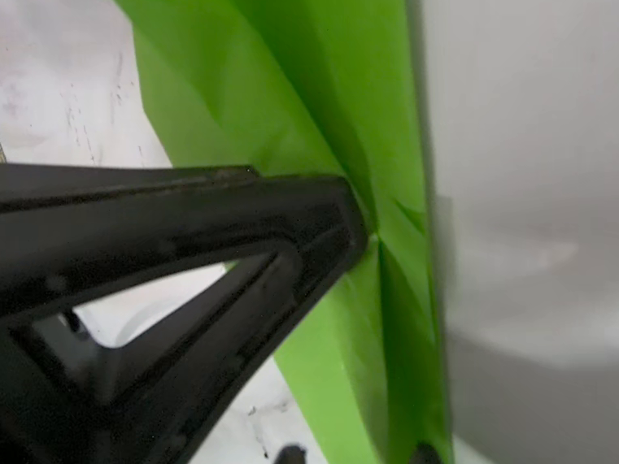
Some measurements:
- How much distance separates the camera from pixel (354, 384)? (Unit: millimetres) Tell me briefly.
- 123 millimeters, roughly.
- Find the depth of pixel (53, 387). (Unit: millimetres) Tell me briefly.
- Estimated at 103 millimeters.
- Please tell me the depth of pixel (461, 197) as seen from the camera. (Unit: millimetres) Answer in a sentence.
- It's roughly 80 millimeters from the lens.
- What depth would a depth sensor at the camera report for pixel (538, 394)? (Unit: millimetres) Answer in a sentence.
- It's 83 millimeters away.
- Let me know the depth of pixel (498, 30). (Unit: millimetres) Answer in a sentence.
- That's 62 millimeters.
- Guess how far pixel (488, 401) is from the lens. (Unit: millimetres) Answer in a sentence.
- I'd say 93 millimeters.
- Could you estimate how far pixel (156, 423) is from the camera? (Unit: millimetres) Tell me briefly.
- About 100 millimeters.
